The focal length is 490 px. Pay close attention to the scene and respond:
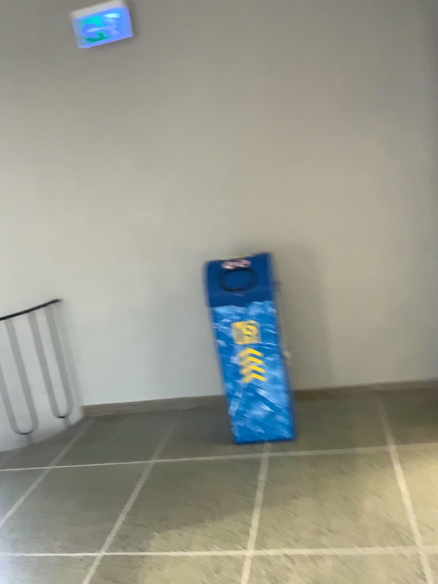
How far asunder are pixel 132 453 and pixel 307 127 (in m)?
2.24

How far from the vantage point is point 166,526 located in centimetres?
226

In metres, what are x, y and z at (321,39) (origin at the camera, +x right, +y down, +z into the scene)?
(0.58, -1.44, 2.78)

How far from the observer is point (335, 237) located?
3033 millimetres

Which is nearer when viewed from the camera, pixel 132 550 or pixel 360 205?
pixel 132 550

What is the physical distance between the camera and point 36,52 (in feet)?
10.3

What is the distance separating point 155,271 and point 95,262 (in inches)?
17.1

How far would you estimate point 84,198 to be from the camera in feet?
10.8

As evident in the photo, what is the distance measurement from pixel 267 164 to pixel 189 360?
4.72 feet

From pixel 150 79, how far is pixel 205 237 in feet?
3.39

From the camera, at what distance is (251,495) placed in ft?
7.84

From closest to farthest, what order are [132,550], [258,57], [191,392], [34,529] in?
[132,550] → [34,529] → [258,57] → [191,392]

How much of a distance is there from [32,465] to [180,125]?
233cm

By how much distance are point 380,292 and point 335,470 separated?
115cm

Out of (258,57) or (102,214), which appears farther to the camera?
(102,214)

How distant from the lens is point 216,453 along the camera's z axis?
2.81 m

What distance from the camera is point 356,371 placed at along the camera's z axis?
3221 mm

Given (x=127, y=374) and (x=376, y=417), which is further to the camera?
(x=127, y=374)

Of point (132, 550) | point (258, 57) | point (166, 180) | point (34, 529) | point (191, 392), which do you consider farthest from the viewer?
point (191, 392)

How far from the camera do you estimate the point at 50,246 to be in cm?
344

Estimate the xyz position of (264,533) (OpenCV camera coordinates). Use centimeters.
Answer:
(19, 105, 211)

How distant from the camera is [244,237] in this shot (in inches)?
124

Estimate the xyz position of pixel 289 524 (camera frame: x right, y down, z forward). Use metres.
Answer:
(0.31, 1.03, 2.14)
